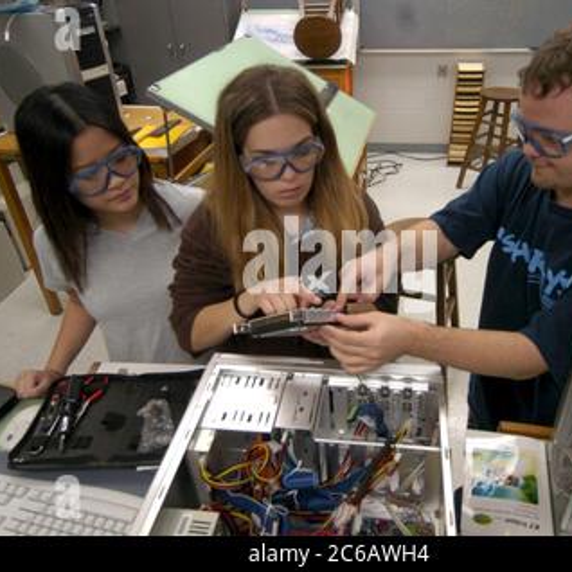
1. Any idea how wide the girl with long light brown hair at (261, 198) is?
roughly 0.40 m
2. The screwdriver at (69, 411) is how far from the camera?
roughly 1.14 m
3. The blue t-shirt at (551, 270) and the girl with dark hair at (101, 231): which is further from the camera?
the girl with dark hair
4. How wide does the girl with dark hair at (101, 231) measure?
roughly 0.36 m
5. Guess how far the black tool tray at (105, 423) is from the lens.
roughly 1.12 m
